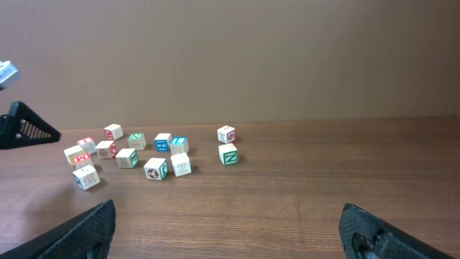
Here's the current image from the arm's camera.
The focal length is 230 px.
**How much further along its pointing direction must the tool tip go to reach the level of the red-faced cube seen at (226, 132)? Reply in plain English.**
Projected onto the approach axis, the distance from the fingertips to the red-faced cube seen at (226, 132) comes to 40.0 cm.

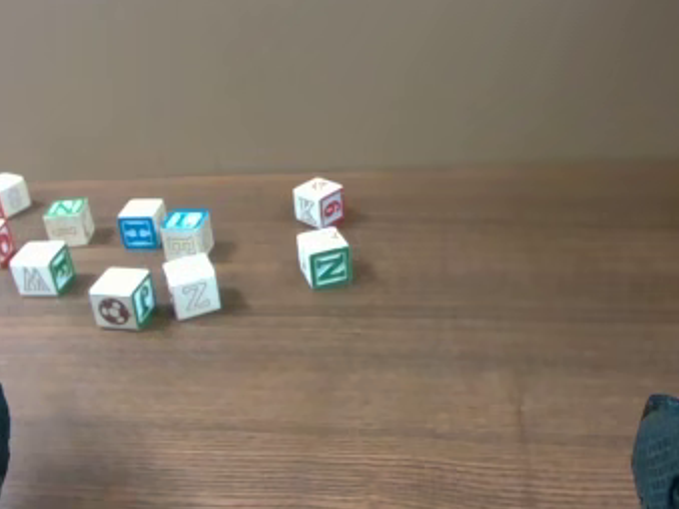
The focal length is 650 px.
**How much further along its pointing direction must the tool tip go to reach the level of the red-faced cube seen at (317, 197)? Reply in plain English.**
Projected onto the approach axis, the distance from the fingertips to the red-faced cube seen at (317, 197) comes to 40.0 cm.

